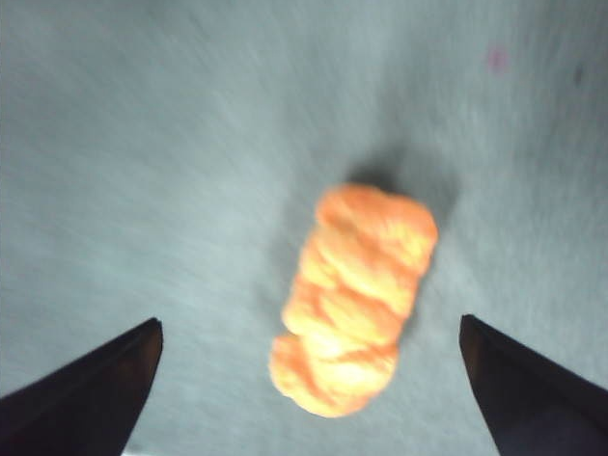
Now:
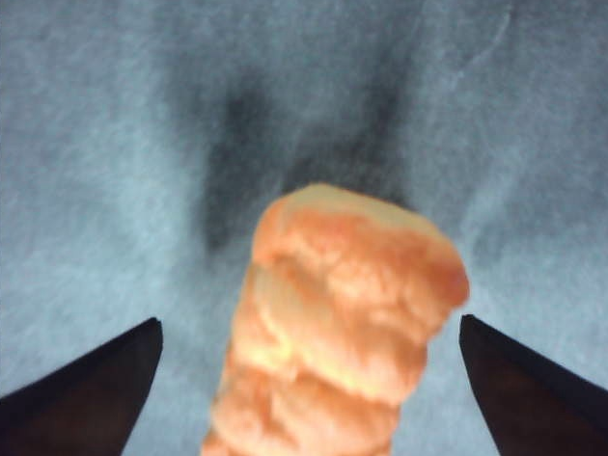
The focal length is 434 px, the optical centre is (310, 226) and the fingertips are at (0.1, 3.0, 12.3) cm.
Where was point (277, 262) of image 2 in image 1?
[330, 218]
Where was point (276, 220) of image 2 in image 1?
[332, 196]
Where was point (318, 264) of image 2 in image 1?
[353, 216]
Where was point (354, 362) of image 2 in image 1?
[368, 267]
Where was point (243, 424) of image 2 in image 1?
[302, 310]
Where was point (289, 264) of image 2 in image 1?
[337, 218]
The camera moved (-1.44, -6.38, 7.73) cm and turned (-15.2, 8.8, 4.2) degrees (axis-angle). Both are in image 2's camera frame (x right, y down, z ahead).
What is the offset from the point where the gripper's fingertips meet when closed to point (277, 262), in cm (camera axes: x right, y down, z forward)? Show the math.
Same point in image 1: (330, 218)
Lens distortion: small
Without the rotation = (330, 218) rotated by (15.2, -8.8, -4.2) degrees = (257, 100)
Shift in y = 100 - 262 = -162 px
Pixels from centre = 100 - 226 = -126 px
Depth = (focal length * move down - pixels from centre * move ahead) / shift = (434 * (-6.38) - (-126) * 7.73) / (-162) = (-2768.92 - (-973.98)) / (-162) = -1794.94 / (-162) = 11.1 cm
Right of the camera = (x - centre x) * depth / focal length = (277 - 310) * 11.1 / 434 = -0.8 cm
Down from the camera = (y - centre y) * depth / focal length = (262 - 226) * 11.1 / 434 = 0.9 cm
From the fingertips = (right, down, depth) - fingertips = (-0.8, 0.9, 11.1) - (0.1, 3.0, 12.3) = (-0.9, -2.1, -1.2) cm
Between the fingers? no
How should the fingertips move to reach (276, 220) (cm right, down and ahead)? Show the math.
Same point in image 1: (332, 196)
Lens distortion: small
Without the rotation = (332, 196) rotated by (15.2, -8.8, -4.2) degrees = (257, 76)
Shift in y = 76 - 220 = -144 px
Pixels from centre = 76 - 226 = -150 px
Depth = (focal length * move down - pixels from centre * move ahead) / shift = (434 * (-6.38) - (-150) * 7.73) / (-144) = (-2768.92 - (-1159.5)) / (-144) = -1609.42 / (-144) = 11.2 cm
Right of the camera = (x - centre x) * depth / focal length = (276 - 310) * 11.2 / 434 = -0.9 cm
Down from the camera = (y - centre y) * depth / focal length = (220 - 226) * 11.2 / 434 = -0.2 cm
From the fingertips = (right, down, depth) - fingertips = (-0.9, -0.2, 11.2) - (0.1, 3.0, 12.3) = (-1.0, -3.2, -1.1) cm
Between the fingers? no
